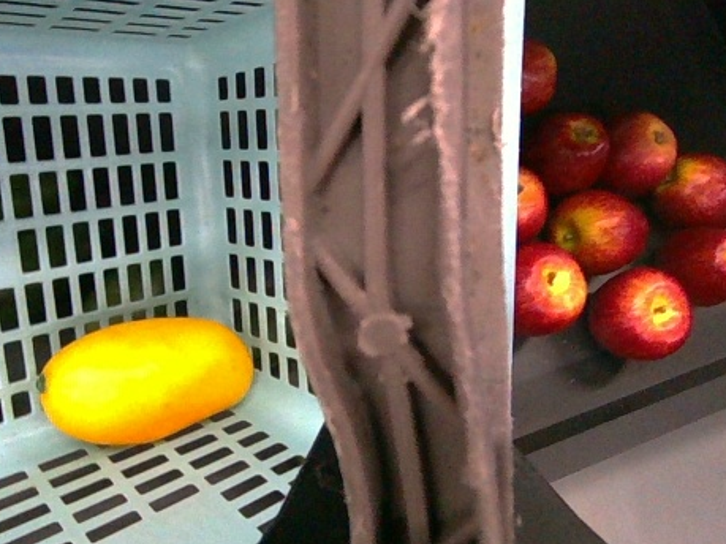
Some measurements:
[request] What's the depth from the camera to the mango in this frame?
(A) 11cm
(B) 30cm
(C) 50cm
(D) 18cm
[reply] B
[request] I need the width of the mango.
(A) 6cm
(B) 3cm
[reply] A
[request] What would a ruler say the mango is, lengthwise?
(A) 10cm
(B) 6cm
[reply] A
